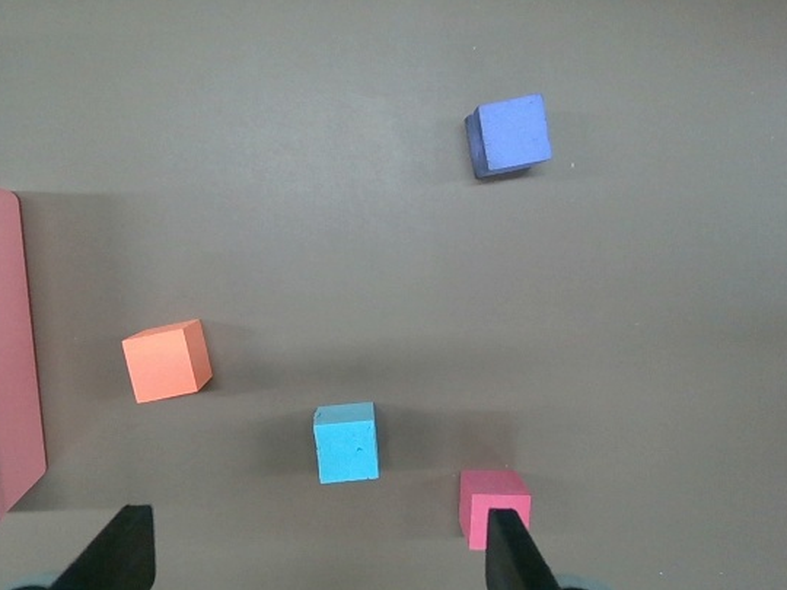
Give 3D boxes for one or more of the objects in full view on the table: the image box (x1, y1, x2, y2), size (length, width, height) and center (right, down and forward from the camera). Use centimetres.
light blue cube: [465, 95, 552, 179]; [6.7, 6.2, 6.1]; [10.4, -14.6, 54.6] cm
orange cube: [122, 319, 213, 404]; [6.8, 6.6, 6.2]; [-21.7, 6.0, 54.4] cm
light blue cube: [313, 402, 379, 484]; [6.5, 5.7, 6.4]; [-4.6, 14.3, 56.5] cm

